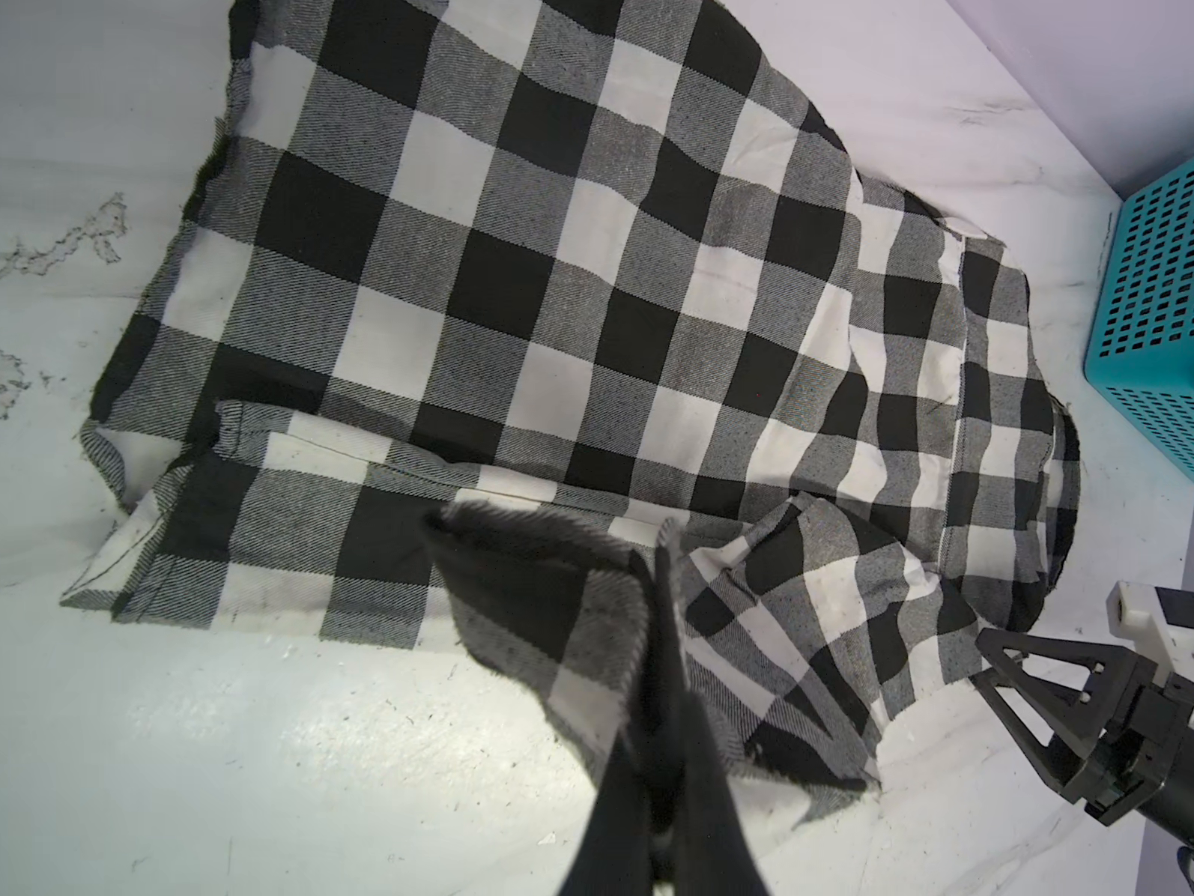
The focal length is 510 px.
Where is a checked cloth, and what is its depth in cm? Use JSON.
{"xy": [541, 273], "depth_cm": 24.7}
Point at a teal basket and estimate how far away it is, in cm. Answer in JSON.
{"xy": [1166, 298], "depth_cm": 43.0}
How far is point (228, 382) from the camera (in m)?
0.211
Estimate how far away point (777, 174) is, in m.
0.288
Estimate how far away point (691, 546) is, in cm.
28.7
